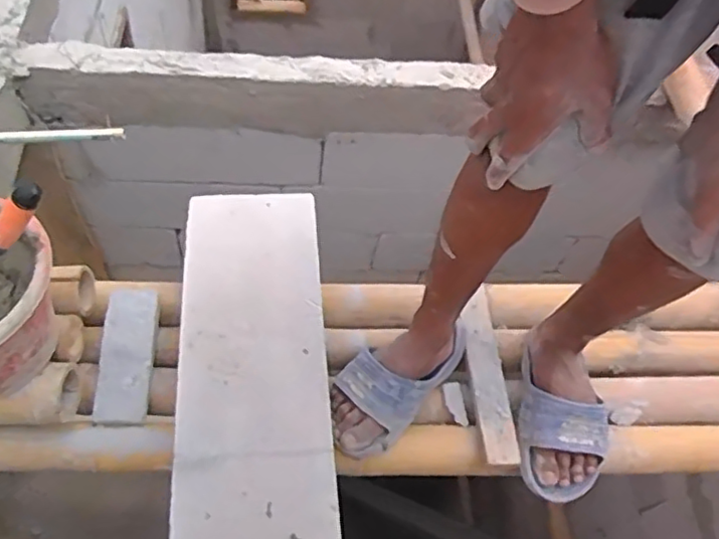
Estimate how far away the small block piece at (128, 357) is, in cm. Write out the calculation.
Edge pixels: (136, 289), (118, 425)
True size ≈ 19.9 cm
Size in pixels = √((136 − 118)² + (425 − 289)²) = 137 px
Focal length ≈ 630 px
Distance = focal length × true size / size in pixels = 630 × 19.9 / 137 = 91.5 cm
